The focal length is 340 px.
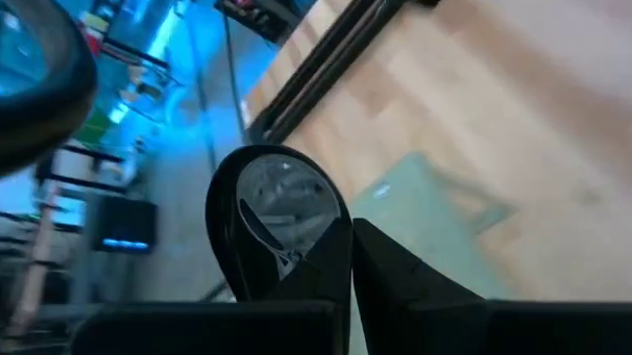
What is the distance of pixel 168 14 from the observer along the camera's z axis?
13.585 feet

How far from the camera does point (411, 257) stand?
0.252 ft

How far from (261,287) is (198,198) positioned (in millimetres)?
2834

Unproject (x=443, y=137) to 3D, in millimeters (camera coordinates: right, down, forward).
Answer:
(134, -42, 353)

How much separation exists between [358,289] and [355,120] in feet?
1.261

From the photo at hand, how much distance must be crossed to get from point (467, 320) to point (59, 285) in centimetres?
383.8

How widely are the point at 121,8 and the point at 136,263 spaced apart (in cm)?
290.4

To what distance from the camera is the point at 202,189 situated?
275.6 cm

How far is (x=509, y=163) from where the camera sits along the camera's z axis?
0.298m

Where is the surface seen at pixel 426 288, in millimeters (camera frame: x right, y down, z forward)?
(20, 21, 62)

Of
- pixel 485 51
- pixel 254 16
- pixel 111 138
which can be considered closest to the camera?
pixel 485 51

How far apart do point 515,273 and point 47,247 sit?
3859mm

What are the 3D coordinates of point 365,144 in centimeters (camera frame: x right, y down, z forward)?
(6.4, -4.3, 43.3)

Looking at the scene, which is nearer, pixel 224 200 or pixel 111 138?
pixel 224 200

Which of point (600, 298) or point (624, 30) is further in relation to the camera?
point (624, 30)

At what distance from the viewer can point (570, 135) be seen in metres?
0.268

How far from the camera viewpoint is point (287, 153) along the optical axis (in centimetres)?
11.7

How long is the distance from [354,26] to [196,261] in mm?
2417

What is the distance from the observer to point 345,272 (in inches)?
2.76

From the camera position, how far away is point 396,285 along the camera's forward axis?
0.064 metres

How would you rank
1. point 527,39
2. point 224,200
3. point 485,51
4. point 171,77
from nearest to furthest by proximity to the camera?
point 224,200 < point 527,39 < point 485,51 < point 171,77

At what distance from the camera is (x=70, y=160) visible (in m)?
4.118

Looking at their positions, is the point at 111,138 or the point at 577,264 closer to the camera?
the point at 577,264
